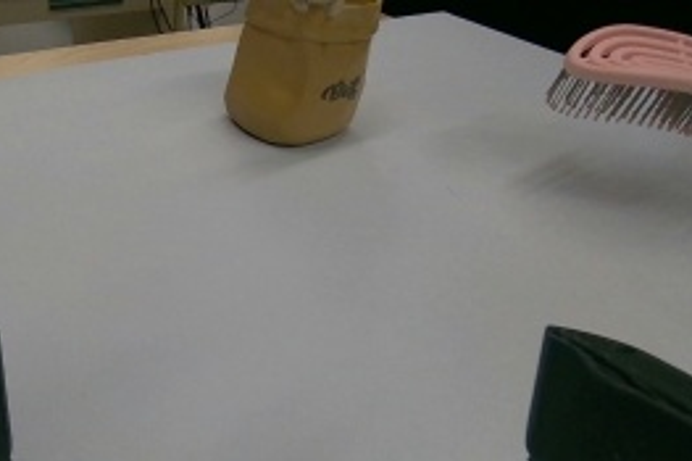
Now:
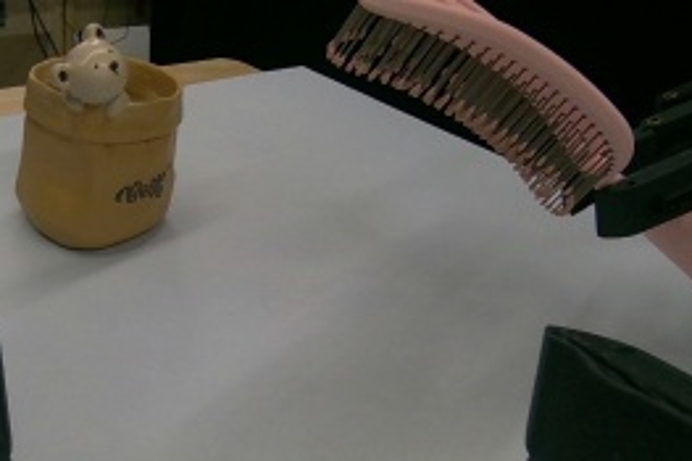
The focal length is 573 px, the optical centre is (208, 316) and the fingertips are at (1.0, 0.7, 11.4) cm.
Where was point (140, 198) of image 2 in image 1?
[341, 98]
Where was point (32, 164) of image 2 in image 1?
[247, 68]
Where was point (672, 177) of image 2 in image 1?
out of view
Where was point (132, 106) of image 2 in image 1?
[347, 8]
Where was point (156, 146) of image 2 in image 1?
[359, 49]
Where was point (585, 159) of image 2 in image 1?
out of view
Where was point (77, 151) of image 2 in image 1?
[296, 49]
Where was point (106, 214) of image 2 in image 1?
[313, 111]
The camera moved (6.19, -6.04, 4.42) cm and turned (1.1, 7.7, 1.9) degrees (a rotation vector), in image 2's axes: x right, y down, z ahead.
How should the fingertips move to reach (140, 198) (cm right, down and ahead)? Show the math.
Same point in image 1: (341, 98)
Lens distortion: small
Without the rotation = (341, 98) rotated by (-1.1, -7.7, -1.9) degrees = (254, 112)
Parallax in x = 254 − 140 = 114 px
Pixels from centre = 254 − 208 = 46 px
Depth = (focal length × move right − pixels from centre × move ahead) / parallax = (573 × 6.19 − 46 × 4.42) / 114 = (3546.87 − 203.32) / 114 = 3343.55 / 114 = 29.3 cm
Right of the camera = (x − centre x) × depth / focal length = (140 − 208) × 29.3 / 573 = -3.5 cm
Down from the camera = (y − centre y) × depth / focal length = (198 − 316) × 29.3 / 573 = -6.0 cm
From the fingertips = (right, down, depth) − fingertips = (-3.5, -6.0, 29.3) − (1.0, 0.7, 11.4) = (-4.5, -6.7, 17.9) cm
Would the fingertips close on that exact spot? no
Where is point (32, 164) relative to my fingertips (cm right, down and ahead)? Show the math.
Same point in image 1: (247, 68)
Lens distortion: small
Without the rotation = (247, 68) rotated by (-1.1, -7.7, -1.9) degrees = (162, 81)
Parallax in x = 162 − 32 = 130 px
Pixels from centre = 162 − 208 = -46 px
Depth = (focal length × move right − pixels from centre × move ahead) / parallax = (573 × 6.19 − (-46) × 4.42) / 130 = (3546.87 − (-203.32)) / 130 = 3750.19 / 130 = 28.8 cm
Right of the camera = (x − centre x) × depth / focal length = (32 − 208) × 28.8 / 573 = -8.8 cm
Down from the camera = (y − centre y) × depth / focal length = (164 − 316) × 28.8 / 573 = -7.6 cm
From the fingertips = (right, down, depth) − fingertips = (-8.8, -7.6, 28.8) − (1.0, 0.7, 11.4) = (-9.8, -8.3, 17.4) cm
Would the fingertips close on that exact spot? no
